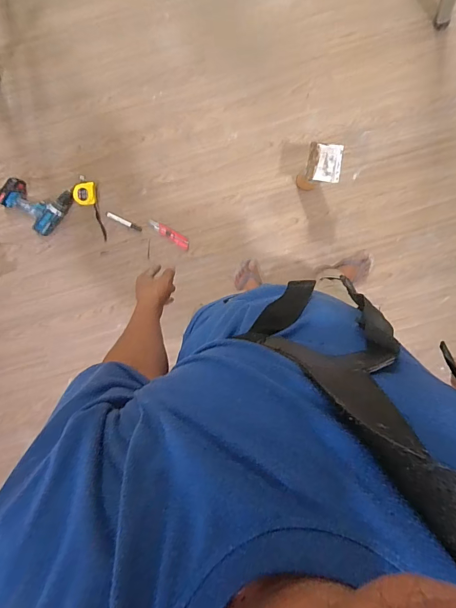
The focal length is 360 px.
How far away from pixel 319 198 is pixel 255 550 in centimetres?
124.7

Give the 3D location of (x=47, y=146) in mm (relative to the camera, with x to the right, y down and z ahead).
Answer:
(-627, -555, 1254)

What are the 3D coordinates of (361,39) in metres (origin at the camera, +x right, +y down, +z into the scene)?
(0.465, -0.922, 1.149)

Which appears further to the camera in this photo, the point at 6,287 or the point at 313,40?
the point at 6,287

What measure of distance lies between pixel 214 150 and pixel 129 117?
327 millimetres

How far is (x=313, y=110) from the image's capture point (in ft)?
3.94

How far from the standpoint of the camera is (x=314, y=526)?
0.18m

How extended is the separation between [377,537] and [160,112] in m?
1.38

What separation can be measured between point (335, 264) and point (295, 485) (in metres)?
1.20

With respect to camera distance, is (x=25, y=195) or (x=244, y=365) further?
(x=25, y=195)

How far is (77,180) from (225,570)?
1.37 metres

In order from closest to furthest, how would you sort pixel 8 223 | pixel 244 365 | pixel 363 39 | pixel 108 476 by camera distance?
pixel 108 476
pixel 244 365
pixel 363 39
pixel 8 223

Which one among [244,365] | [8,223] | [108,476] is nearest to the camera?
[108,476]

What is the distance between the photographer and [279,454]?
8.15 inches

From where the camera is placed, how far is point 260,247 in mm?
1328

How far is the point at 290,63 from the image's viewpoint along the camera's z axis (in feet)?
3.92

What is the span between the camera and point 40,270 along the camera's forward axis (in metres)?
1.35

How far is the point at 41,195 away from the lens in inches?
49.91

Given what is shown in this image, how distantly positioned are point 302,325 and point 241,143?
3.517ft

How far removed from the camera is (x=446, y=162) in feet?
3.99

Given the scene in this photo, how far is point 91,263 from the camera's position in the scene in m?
1.33

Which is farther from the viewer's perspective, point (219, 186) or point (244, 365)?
point (219, 186)

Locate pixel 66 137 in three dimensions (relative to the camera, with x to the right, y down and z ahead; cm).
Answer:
(-56.4, -59.0, 125.5)
